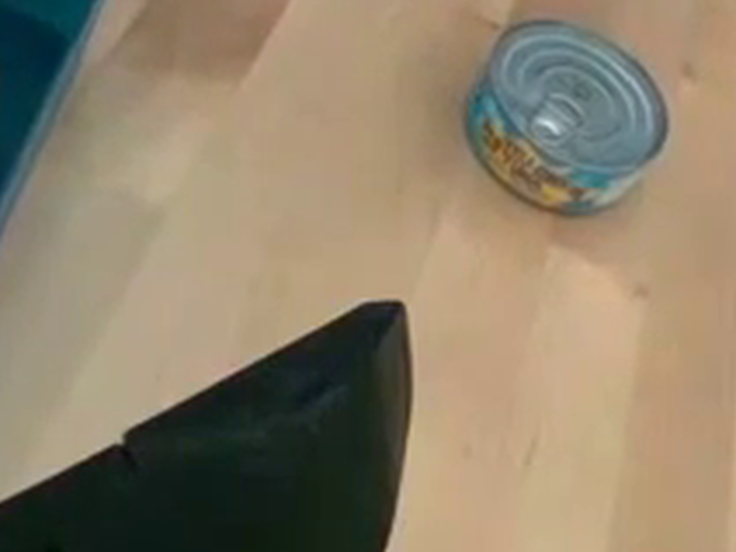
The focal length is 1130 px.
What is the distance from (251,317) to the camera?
15.75 inches

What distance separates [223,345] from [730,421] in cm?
19.3

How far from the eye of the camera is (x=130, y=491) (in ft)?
0.247

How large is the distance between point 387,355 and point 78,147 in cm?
34.6

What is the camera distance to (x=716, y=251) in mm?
479

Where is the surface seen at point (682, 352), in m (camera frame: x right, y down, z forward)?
(0.125, 0.032, 0.442)

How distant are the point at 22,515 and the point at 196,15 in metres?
0.420

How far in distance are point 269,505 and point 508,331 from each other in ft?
1.140

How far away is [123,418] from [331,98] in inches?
6.16

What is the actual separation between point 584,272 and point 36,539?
39.3 cm

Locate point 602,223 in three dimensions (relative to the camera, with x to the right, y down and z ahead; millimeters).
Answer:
(98, -21, 466)

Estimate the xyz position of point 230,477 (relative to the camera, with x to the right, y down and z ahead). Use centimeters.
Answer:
(-0.8, 1.3, 7.7)

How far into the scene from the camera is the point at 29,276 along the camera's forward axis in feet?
1.301

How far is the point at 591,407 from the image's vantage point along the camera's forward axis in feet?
1.366

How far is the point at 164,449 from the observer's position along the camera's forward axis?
0.266 feet

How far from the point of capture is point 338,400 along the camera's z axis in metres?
0.091

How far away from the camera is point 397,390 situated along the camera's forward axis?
0.105 m

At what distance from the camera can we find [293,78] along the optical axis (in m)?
0.466
